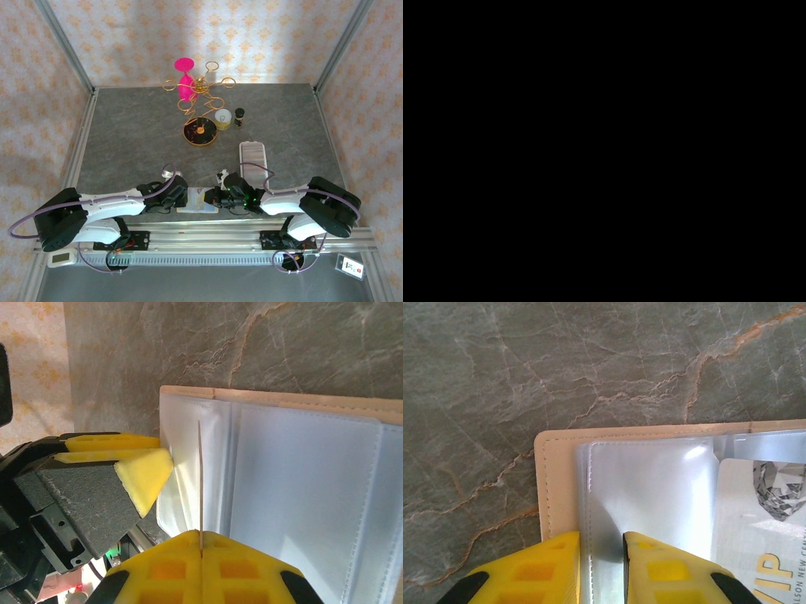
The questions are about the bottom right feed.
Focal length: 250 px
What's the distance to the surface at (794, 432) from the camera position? 128 millimetres
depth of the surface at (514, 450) 90 millimetres
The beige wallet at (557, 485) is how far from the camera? 93 millimetres
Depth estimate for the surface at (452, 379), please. 82 millimetres
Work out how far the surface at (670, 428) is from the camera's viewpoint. 110 millimetres
